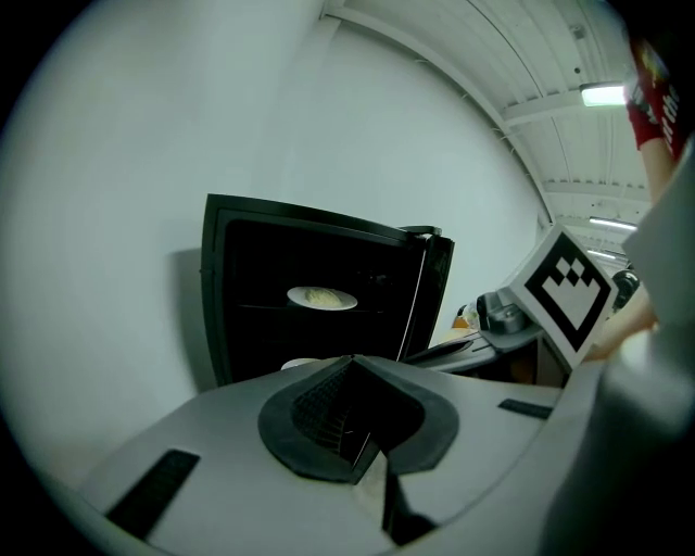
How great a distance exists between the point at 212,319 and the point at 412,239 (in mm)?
373

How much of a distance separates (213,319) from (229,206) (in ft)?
0.56

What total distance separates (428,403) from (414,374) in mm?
23

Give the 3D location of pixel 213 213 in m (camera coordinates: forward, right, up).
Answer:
(0.180, -0.188, 0.086)

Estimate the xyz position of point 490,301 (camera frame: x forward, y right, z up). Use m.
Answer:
(0.110, 0.116, -0.021)

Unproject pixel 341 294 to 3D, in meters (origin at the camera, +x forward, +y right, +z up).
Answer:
(0.374, -0.019, -0.044)

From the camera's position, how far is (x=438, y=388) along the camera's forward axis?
6.2cm

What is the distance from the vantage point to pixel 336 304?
329 mm

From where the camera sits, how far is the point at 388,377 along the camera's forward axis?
75 mm

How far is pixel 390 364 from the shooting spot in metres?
0.09

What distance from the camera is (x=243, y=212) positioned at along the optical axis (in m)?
0.20

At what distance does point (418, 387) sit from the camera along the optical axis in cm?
6.4

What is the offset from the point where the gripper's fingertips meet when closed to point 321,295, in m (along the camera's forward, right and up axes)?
(0.230, -0.066, 0.011)

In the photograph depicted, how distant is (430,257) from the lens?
0.916ft

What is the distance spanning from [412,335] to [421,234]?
203mm

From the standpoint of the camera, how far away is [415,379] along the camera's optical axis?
0.07 meters

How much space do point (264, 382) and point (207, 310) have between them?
0.712 feet

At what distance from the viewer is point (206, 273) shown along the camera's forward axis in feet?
0.63

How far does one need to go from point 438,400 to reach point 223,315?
27.9 centimetres
